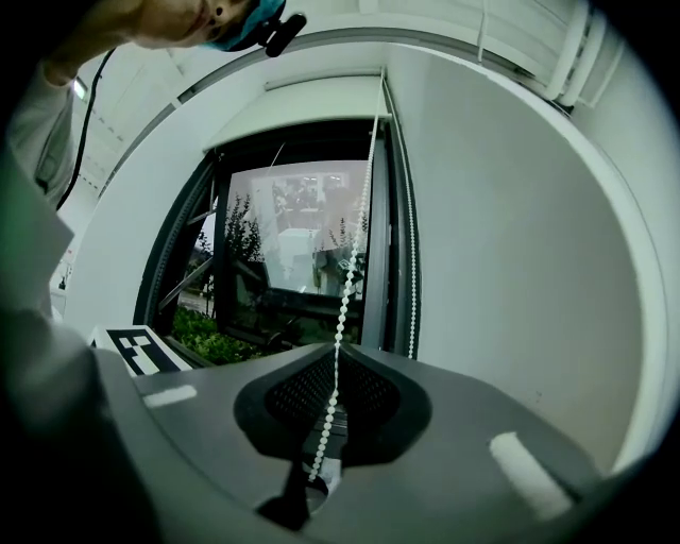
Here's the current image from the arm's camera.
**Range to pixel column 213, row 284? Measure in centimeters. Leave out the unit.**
58.8

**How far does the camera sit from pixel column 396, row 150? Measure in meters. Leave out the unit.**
0.323

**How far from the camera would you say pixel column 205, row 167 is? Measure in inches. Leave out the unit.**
18.1

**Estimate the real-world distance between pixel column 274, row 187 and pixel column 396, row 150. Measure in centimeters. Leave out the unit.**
45.3

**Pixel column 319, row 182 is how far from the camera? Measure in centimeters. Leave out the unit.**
53.3

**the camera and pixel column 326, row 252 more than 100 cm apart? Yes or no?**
no

